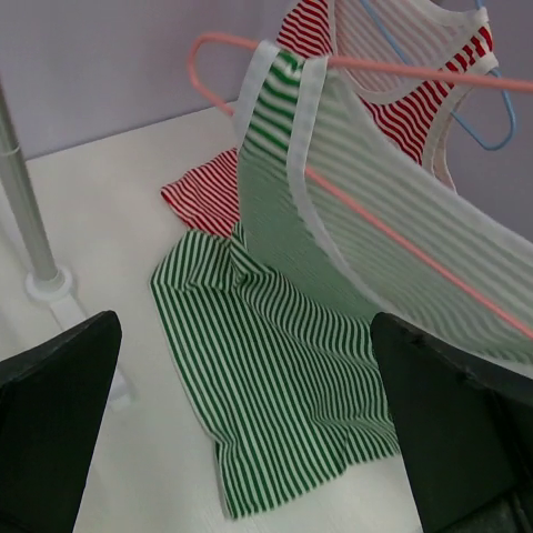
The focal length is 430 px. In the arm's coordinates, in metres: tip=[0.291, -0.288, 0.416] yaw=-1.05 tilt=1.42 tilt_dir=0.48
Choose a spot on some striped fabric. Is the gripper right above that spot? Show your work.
Striped fabric: pixel (328, 250)
Spot straight below the gripper: (172, 469)
Gap right in the image ≈ 0.074 m
Gap up in the image ≈ 0.104 m
Image right, in the arm's axes = (cos(yaw), sin(yaw)) = (cos(-1.05), sin(-1.05)) = (0.498, -0.867)
Image up, in the arm's axes = (-sin(yaw), cos(yaw)) = (0.867, 0.498)
Move = gap right × image right + gap up × image up = 0.074 × (0.498, -0.867) + 0.104 × (0.867, 0.498) = (0.127, -0.012) m
Target = tip + move = (0.291, -0.288) + (0.127, -0.012) = (0.418, -0.300) m
Length of the move = √(0.127² + (-0.012)²) = 0.128 m
Lined up (within 0.02 m)? 0.128 ≥ 0.02, so no
